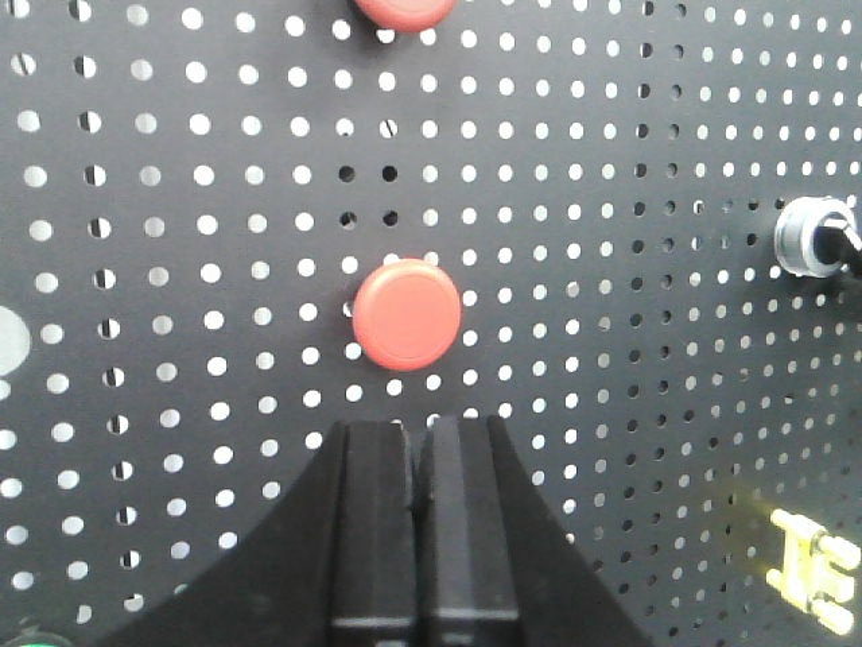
What's the actual width across the round red plastic button?
(A) 0.018 m
(B) 0.039 m
Answer: B
Compute the depth of the round red plastic button in camera coordinates.
(A) 0.471 m
(B) 0.227 m
Answer: B
